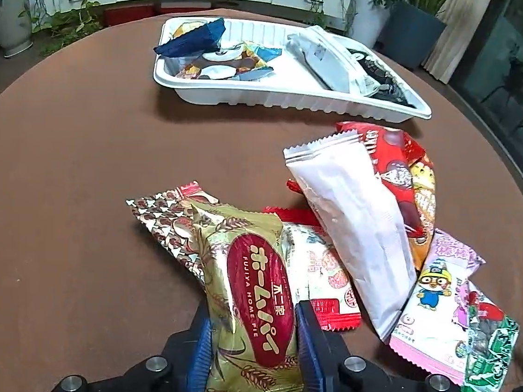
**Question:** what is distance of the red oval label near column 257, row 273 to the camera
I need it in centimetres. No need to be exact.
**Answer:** 12 cm.

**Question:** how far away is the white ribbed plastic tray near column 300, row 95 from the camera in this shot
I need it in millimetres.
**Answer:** 229 mm.

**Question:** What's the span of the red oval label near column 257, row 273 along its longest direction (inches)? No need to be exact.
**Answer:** 2 in.

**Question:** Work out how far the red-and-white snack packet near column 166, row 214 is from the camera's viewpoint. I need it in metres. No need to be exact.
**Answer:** 0.15 m.

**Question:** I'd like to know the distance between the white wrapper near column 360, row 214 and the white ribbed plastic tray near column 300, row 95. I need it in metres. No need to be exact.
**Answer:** 0.14 m.

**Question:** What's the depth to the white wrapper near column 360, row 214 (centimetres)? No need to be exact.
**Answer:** 15 cm.

